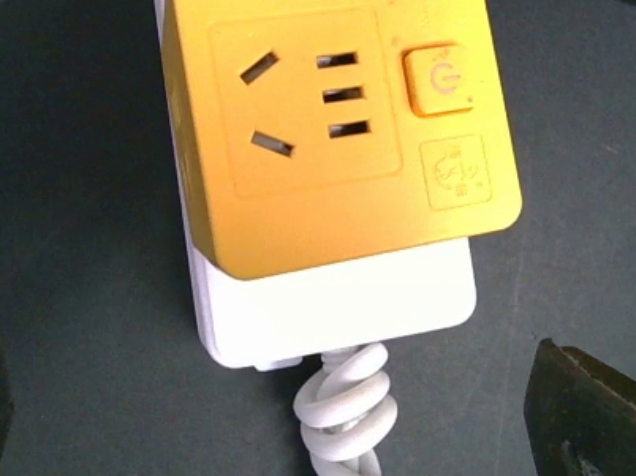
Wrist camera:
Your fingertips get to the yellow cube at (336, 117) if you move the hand 0.01 meters to the right, 0.03 meters up and 0.03 meters forward.
